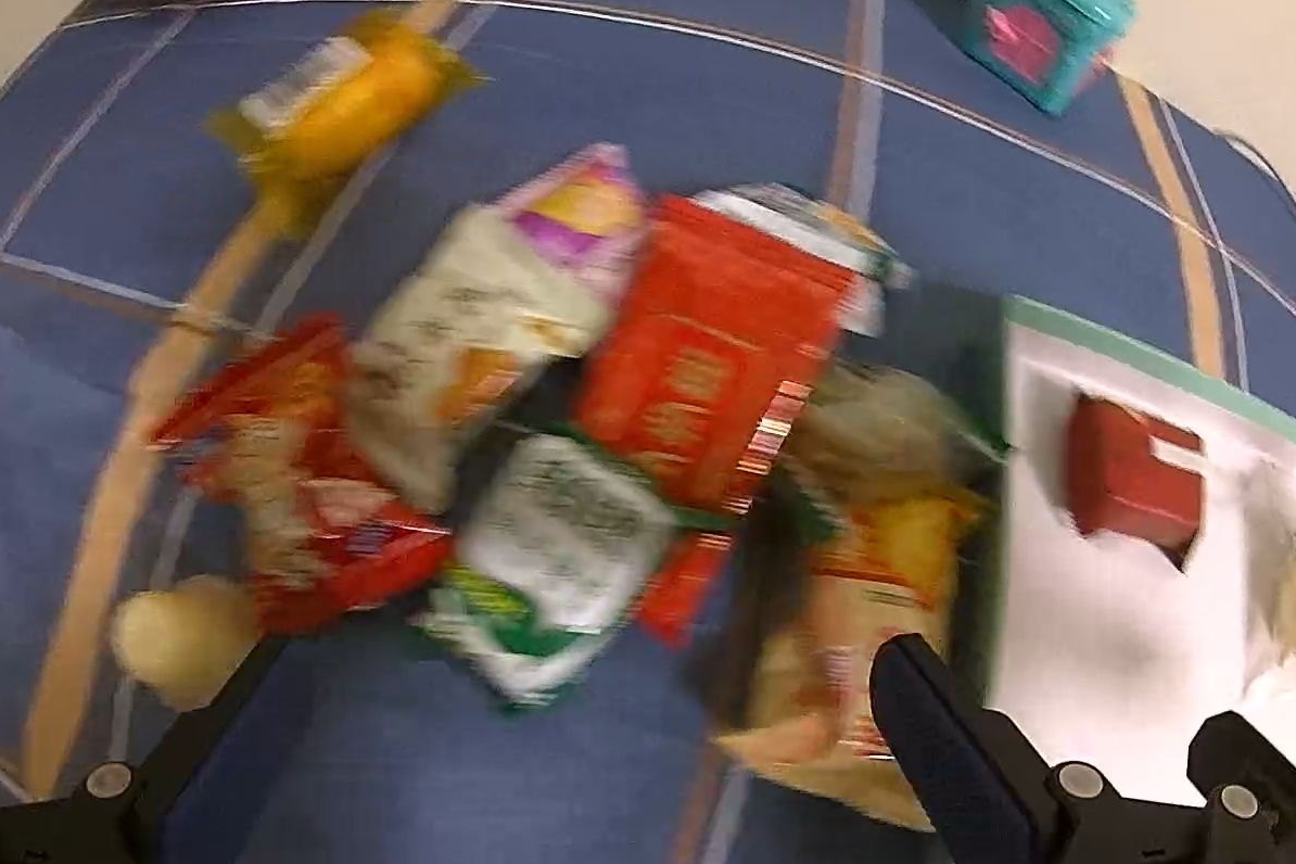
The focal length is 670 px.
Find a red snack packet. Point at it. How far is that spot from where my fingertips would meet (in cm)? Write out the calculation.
Where the fingertips would meet: pixel (587, 623), depth ≈ 13.1 cm
Red snack packet: pixel (727, 328), depth ≈ 17.3 cm
Forward = object depth - fingertip depth = 17.3 - 13.1 = 4.2 cm
Right of the fingertips ≈ 3.7 cm
Down from the fingertips ≈ -6.7 cm
Total distance = sqrt(forward^2 + right^2 + down^2) = sqrt(4.2^2 + 3.7^2 + (-6.7)^2) = 8.7 cm
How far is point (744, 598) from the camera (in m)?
0.191
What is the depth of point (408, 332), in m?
0.202
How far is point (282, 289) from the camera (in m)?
0.233
